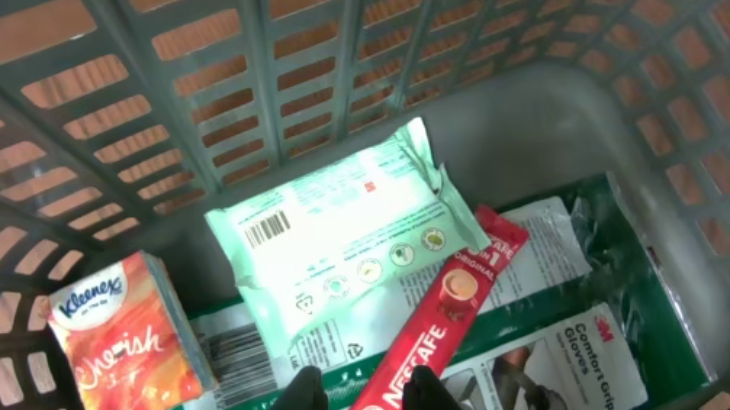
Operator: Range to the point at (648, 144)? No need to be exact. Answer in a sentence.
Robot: The point at (648, 144) has a depth from the camera of 0.30m.
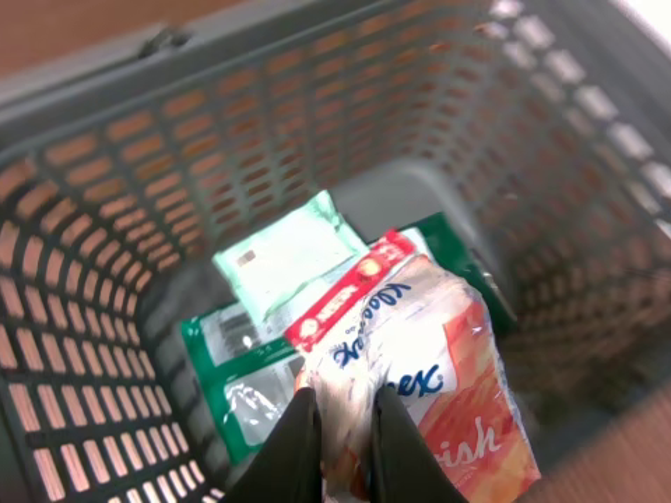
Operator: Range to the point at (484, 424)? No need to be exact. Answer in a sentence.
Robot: The point at (484, 424) has a depth from the camera of 0.11m.
